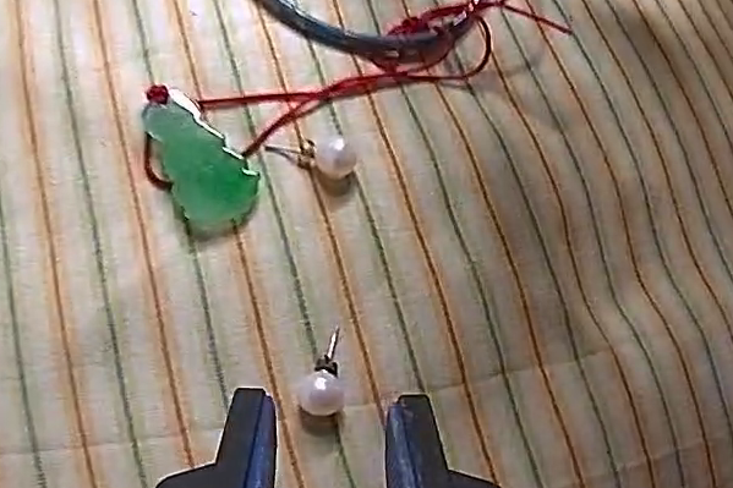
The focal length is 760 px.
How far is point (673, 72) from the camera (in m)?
0.196
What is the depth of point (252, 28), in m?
0.171
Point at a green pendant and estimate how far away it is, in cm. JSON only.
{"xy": [215, 188], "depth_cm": 15.3}
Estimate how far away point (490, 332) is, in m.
0.155
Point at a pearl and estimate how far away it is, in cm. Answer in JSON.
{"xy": [318, 393], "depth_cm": 14.2}
